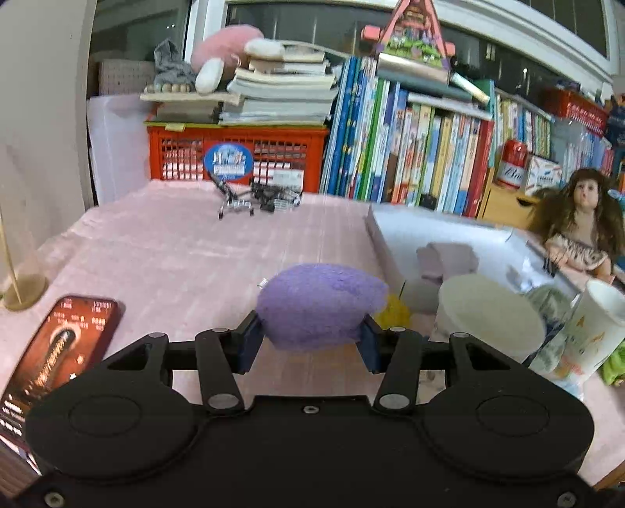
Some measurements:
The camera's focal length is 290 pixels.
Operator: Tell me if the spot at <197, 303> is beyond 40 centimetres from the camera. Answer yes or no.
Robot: No
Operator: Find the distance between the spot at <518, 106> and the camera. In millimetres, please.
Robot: About 524 millimetres from the camera.
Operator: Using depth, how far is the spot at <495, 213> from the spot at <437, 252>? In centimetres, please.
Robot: I'd say 40.1 centimetres.
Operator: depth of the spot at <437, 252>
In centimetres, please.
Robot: It's about 31.6 centimetres away.
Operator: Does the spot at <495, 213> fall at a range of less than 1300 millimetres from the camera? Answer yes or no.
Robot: Yes
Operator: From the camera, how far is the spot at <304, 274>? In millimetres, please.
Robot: The camera is 150 millimetres from the spot at <304, 274>.
